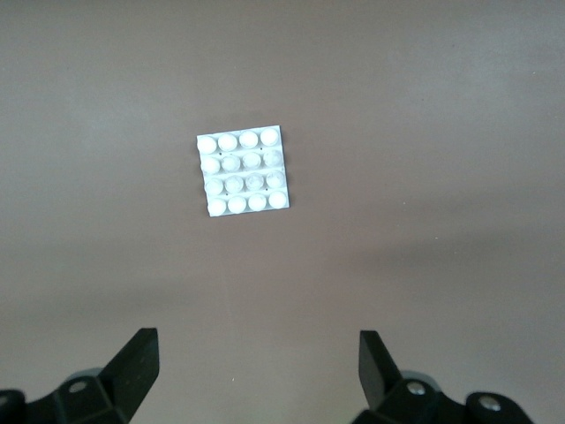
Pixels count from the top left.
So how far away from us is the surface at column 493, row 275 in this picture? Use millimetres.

around 561 mm

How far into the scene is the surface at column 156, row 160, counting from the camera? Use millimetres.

around 534 mm

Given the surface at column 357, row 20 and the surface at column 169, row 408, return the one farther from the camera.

the surface at column 169, row 408

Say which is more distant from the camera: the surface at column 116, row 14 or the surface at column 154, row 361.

the surface at column 116, row 14

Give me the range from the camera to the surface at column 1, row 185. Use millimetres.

around 543 mm

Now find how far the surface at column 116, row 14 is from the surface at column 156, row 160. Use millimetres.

around 215 mm

